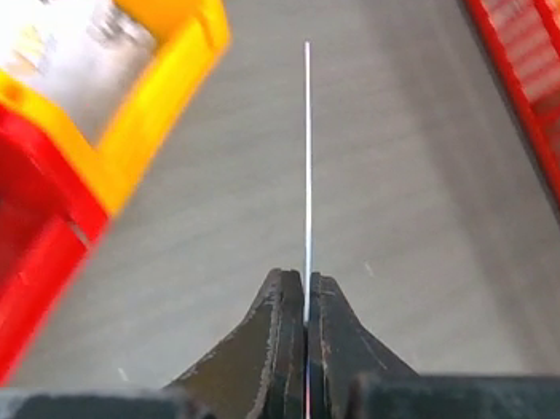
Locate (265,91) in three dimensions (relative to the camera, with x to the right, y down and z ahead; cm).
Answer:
(-0.8, -7.0, 37.6)

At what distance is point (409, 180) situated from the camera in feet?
1.338

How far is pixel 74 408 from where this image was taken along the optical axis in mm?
34

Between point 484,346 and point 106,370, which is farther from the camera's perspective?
point 484,346

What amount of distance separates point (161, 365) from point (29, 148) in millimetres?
130

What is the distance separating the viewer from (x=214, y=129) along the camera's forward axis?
1.164 feet

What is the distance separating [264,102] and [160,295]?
0.428ft

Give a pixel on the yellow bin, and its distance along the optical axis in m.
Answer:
(169, 13), 0.327 m

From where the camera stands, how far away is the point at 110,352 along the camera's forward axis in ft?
0.987

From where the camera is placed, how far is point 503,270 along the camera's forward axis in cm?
42.5

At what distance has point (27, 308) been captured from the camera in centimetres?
25.3

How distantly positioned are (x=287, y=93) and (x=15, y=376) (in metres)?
0.215

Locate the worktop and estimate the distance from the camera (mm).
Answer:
[445,227], 412 mm

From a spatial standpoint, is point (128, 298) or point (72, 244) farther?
point (128, 298)

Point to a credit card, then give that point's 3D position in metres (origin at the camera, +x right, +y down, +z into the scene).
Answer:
[305, 147], at (0.016, -0.037, 0.378)

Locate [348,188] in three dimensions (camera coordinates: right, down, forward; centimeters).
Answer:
(4.3, -1.3, 38.5)

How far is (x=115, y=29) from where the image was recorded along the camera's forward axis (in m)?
0.334

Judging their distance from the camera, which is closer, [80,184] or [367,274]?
[80,184]

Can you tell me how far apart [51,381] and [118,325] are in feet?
0.125

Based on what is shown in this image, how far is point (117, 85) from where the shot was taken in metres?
0.329
